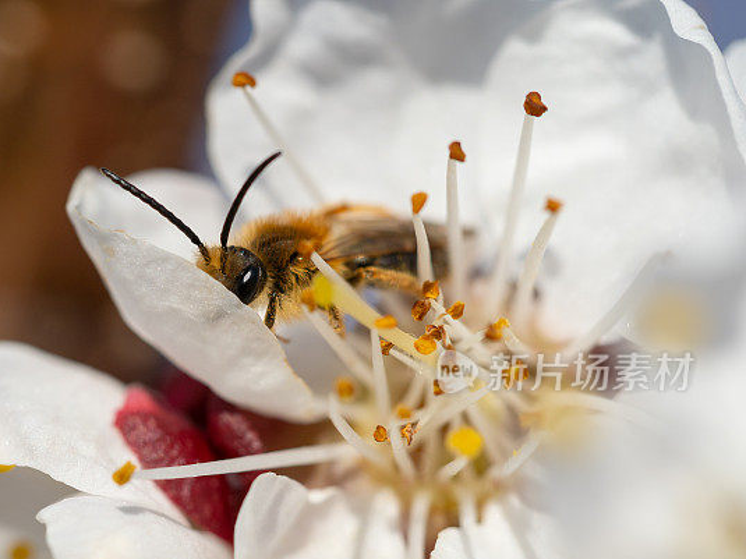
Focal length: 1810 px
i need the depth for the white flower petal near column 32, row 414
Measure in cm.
Approximately 5.8 cm.
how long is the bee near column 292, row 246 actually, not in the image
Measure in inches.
0.5 in.
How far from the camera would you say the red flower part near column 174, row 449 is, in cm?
Its depth is about 5.9 cm.
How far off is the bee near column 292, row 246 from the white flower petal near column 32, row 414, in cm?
It's about 1.0 cm.
